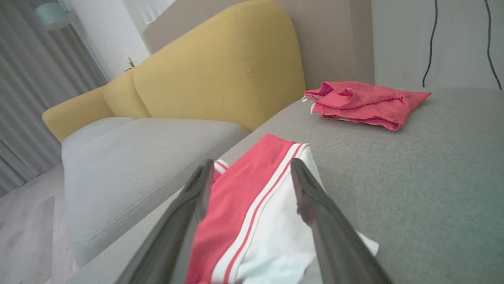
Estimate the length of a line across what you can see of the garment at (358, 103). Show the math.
True size ≈ 18.7 cm
Edge pixels: (304, 95), (411, 111)
Size in pixels = √((411 - 304)² + (111 - 95)²) = 108 px
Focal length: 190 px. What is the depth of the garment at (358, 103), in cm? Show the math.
Depth = focal length × true size / size in pixels = 190 × 18.7 / 108 = 32.9 cm
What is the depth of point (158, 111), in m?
1.277
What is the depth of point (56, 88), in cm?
256.6
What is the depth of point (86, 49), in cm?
274.2
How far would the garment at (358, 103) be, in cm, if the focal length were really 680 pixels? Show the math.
Depth = focal length × true size / size in pixels = 680 × 18.7 / 108 = 117.7 cm
